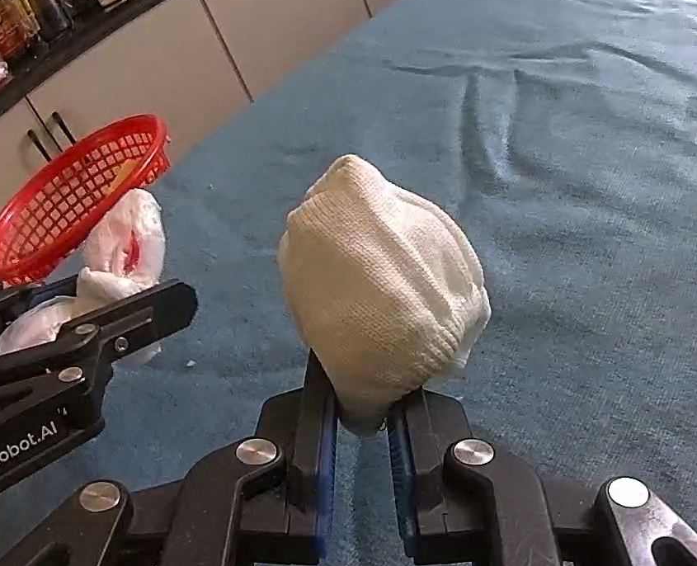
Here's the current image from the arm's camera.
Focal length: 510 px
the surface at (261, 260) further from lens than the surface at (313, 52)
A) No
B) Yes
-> A)
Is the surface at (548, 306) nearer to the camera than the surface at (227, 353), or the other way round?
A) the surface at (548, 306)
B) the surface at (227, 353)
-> A)
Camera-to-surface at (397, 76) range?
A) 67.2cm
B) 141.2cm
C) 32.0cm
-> C)
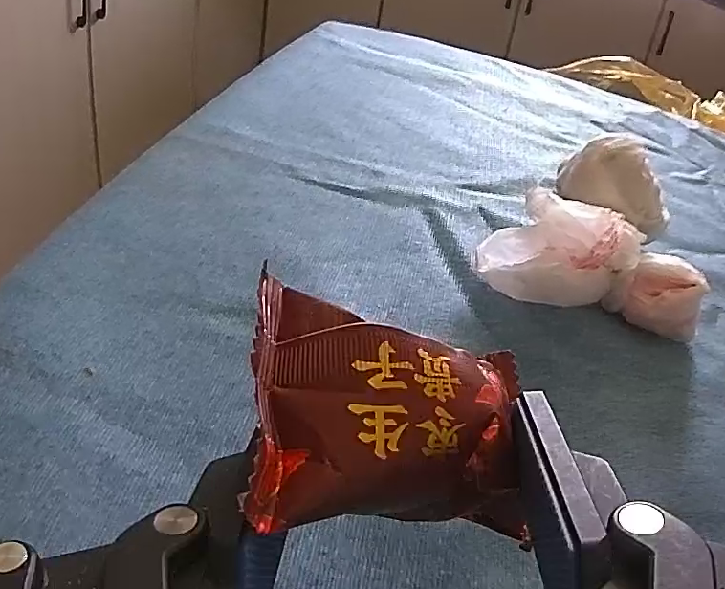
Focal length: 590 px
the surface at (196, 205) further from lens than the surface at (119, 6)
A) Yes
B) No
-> B)
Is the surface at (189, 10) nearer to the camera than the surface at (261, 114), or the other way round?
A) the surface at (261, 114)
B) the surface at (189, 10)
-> A)
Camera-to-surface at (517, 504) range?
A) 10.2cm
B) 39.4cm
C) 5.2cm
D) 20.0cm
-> A)
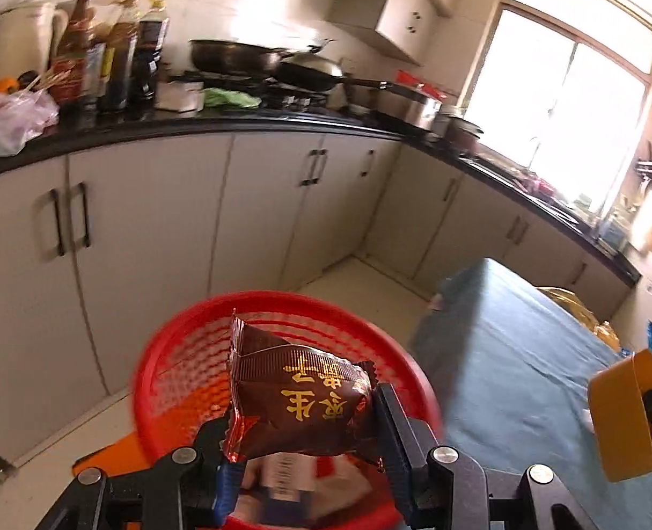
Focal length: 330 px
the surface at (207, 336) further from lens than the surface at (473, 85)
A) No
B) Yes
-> A)
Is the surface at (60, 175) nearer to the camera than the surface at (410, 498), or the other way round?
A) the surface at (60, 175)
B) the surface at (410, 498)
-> B)
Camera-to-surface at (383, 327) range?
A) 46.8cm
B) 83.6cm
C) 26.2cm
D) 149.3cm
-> D)
